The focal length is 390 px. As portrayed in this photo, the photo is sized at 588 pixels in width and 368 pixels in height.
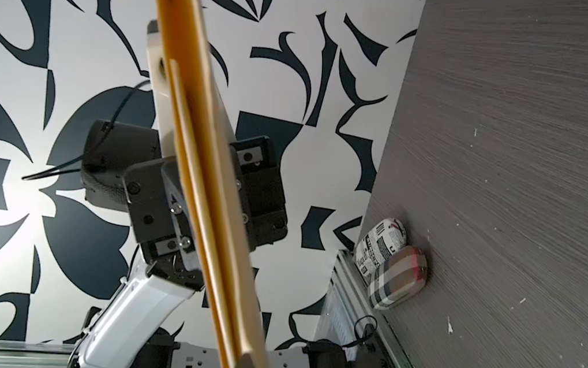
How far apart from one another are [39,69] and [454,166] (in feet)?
2.285

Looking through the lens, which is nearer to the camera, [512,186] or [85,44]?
[512,186]

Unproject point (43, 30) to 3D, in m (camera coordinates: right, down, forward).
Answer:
(-0.418, -0.242, 0.655)

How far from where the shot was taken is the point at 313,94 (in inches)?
30.65

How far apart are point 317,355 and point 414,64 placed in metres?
0.488

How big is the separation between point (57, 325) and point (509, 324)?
840 millimetres

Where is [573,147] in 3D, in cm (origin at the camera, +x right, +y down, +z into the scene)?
(28.0, -3.5, 37.0)

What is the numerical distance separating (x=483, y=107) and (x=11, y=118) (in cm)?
76.8

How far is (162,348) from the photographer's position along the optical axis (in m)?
0.547

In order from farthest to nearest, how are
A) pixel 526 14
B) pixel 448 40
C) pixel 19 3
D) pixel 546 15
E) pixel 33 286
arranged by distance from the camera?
pixel 33 286
pixel 19 3
pixel 448 40
pixel 526 14
pixel 546 15

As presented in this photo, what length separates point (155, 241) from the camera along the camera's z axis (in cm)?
26.9

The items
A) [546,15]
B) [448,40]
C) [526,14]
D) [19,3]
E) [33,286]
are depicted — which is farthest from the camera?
[33,286]

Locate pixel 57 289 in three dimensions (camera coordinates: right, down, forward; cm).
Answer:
(-46.8, 19.2, 81.9)

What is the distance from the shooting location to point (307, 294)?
950mm

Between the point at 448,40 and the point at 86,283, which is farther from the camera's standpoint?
the point at 86,283

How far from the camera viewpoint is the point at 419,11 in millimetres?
750

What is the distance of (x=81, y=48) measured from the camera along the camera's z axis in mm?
675

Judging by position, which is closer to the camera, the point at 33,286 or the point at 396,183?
the point at 396,183

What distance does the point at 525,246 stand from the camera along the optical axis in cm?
41.8

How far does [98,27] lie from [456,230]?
2.149ft

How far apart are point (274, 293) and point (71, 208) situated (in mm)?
457

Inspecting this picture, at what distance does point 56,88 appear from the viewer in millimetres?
689

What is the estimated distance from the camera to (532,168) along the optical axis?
0.417 metres
